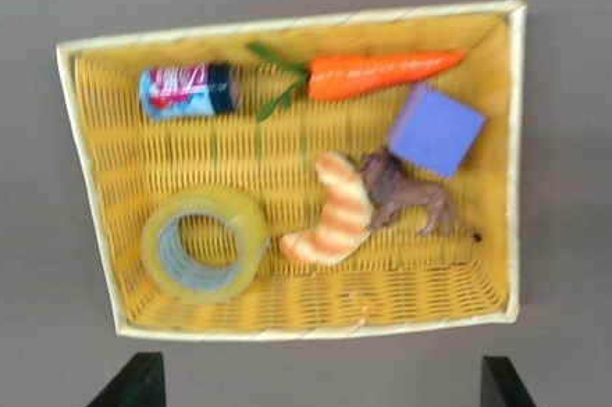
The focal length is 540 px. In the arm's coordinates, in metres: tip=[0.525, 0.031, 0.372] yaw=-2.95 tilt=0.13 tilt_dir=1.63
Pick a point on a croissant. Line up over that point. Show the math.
Croissant: pixel (324, 243)
Spot straight below the gripper: (354, 142)
Gap right in the image ≈ -0.029 m
Gap up in the image ≈ -0.092 m
Image right, in the arm's axes = (cos(yaw), sin(yaw)) = (cos(-2.95), sin(-2.95)) = (-0.982, -0.190)
Image up, in the arm's axes = (-sin(yaw), cos(yaw)) = (0.190, -0.982)
Move = gap right * image right + gap up * image up = -0.029 * (-0.982, -0.190) + (-0.092) * (0.190, -0.982) = (0.011, 0.096) m
Target = tip + move = (0.525, 0.031) + (0.011, 0.096) = (0.536, 0.127) m
Distance to move = sqrt(0.011^2 + 0.096^2) = 0.097 m
Lined up to begin with (within 0.02 m)? 0.097 >= 0.02, so no
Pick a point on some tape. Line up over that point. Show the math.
Tape: pixel (185, 278)
Spot straight below the gripper: (354, 142)
Gap right in the image ≈ -0.167 m
Gap up in the image ≈ -0.127 m
Image right, in the arm's axes = (cos(yaw), sin(yaw)) = (cos(-2.95), sin(-2.95)) = (-0.982, -0.190)
Image up, in the arm's axes = (-sin(yaw), cos(yaw)) = (0.190, -0.982)
Move = gap right * image right + gap up * image up = -0.167 * (-0.982, -0.190) + (-0.127) * (0.190, -0.982) = (0.140, 0.156) m
Target = tip + move = (0.525, 0.031) + (0.140, 0.156) = (0.665, 0.187) m
Distance to move = sqrt(0.140^2 + 0.156^2) = 0.210 m
Lined up to begin with (within 0.02 m)? 0.210 >= 0.02, so no
